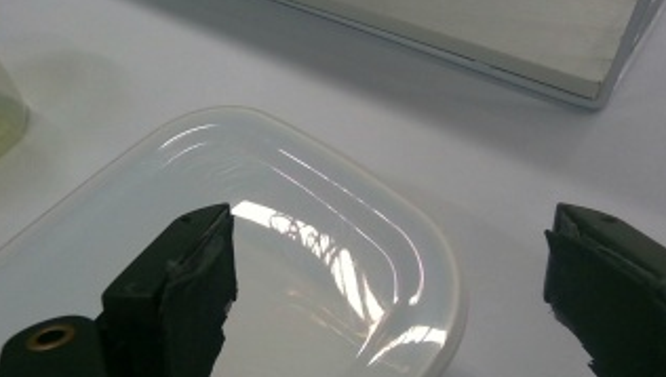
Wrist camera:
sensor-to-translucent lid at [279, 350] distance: 17 centimeters
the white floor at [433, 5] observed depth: 25 centimeters
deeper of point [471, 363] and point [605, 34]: Point [605, 34]
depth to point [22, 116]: 27 centimeters
